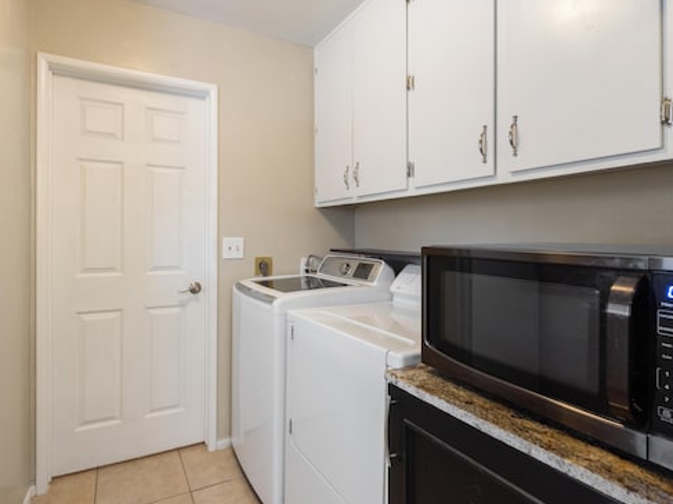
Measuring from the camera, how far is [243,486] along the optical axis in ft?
6.08

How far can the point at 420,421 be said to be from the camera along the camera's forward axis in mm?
917

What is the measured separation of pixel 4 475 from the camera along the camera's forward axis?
1.31 m

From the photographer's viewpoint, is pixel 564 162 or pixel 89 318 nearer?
pixel 564 162

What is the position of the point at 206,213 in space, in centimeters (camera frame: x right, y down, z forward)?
(-77, -23, 212)

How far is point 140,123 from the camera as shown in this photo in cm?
195

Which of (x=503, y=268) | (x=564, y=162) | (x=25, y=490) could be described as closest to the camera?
(x=503, y=268)

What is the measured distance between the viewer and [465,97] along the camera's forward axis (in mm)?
1351

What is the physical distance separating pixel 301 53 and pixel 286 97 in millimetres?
320

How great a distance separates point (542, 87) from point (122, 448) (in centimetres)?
250

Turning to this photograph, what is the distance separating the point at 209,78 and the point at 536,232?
187cm

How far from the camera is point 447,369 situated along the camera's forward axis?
37.1 inches

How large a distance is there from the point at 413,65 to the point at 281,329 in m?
1.24

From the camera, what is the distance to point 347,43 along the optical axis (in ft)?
6.57

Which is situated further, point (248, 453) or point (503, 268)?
point (248, 453)

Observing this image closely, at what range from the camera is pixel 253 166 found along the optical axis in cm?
221

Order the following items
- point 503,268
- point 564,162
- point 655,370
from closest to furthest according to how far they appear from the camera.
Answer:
1. point 655,370
2. point 503,268
3. point 564,162

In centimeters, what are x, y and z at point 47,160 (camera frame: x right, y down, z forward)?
(-142, -45, 171)

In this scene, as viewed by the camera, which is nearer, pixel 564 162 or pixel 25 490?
pixel 564 162

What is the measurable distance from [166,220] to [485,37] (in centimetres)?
175

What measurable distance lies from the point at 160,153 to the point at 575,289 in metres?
2.03

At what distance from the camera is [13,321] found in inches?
55.5

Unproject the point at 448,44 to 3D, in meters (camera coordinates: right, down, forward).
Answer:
(0.41, -0.78, 1.39)
